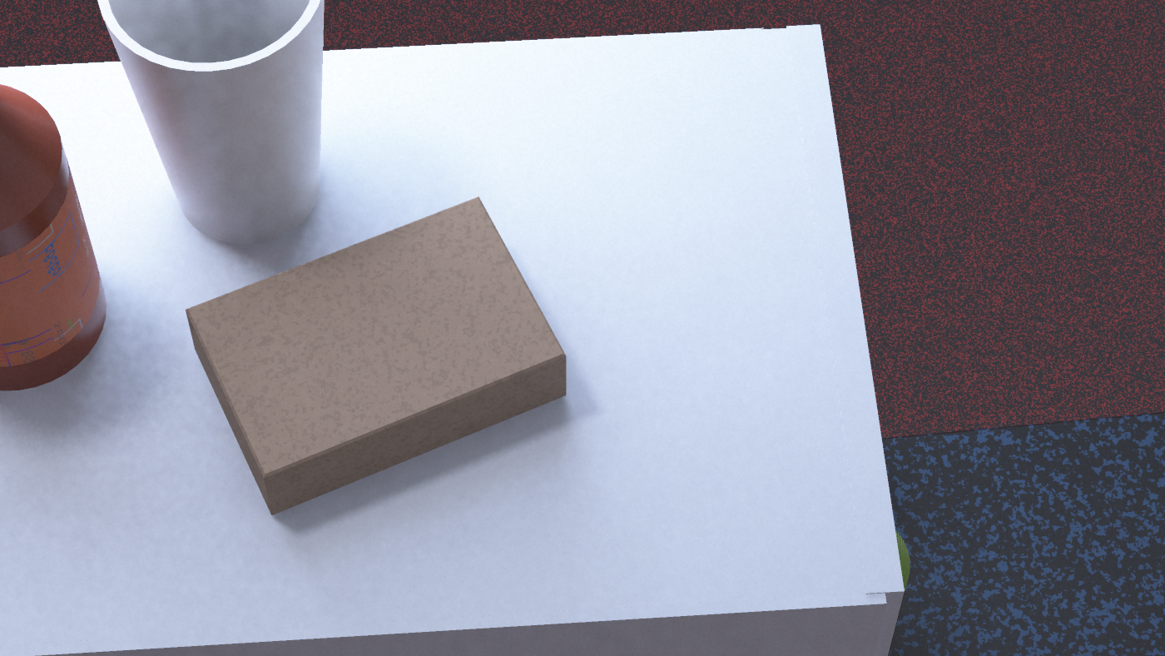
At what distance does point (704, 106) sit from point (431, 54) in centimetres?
9.6

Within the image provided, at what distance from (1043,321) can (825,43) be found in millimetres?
384

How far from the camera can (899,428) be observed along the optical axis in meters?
2.399

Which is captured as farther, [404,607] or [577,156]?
[577,156]

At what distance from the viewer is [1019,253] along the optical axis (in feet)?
8.206

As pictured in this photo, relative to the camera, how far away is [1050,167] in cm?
255.4

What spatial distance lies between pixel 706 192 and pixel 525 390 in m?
0.104

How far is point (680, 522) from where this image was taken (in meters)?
0.794

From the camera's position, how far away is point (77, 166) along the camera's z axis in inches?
33.97

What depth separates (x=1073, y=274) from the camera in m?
2.489

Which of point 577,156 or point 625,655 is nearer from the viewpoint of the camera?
point 625,655

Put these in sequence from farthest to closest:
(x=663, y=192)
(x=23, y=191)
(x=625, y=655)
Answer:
(x=663, y=192) > (x=625, y=655) > (x=23, y=191)

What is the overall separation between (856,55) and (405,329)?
1.877 m

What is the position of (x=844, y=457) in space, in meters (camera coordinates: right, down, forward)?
(0.082, 0.040, 0.807)

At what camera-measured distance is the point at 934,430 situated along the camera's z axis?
94.40 inches

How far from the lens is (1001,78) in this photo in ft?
8.568

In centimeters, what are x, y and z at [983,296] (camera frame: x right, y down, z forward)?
(38.4, -3.0, 247.5)
